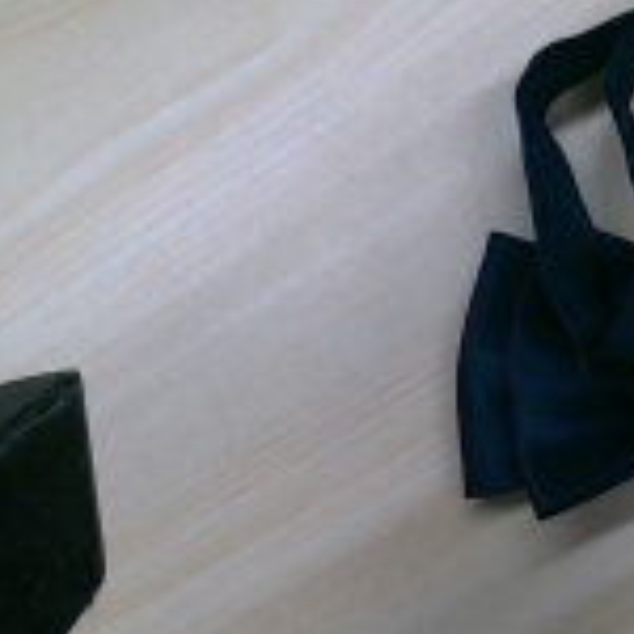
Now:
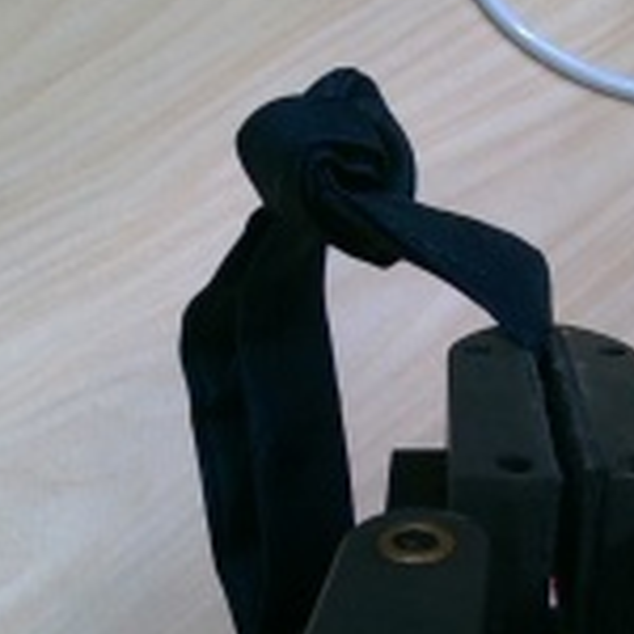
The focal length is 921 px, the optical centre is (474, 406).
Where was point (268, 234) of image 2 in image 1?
moved
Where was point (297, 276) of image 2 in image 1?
moved
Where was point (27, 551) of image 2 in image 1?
[278, 18]
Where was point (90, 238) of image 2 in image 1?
out of view
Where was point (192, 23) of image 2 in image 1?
out of view
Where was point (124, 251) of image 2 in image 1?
out of view
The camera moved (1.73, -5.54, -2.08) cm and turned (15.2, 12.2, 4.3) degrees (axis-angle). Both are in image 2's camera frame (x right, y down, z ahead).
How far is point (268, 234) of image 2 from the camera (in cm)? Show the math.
Match in image 1: it moved, so can't triangulate
Depth by eye ~ 11.7 cm
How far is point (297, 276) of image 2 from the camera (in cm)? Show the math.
Match in image 1: it moved, so can't triangulate
Depth by eye ~ 12.0 cm
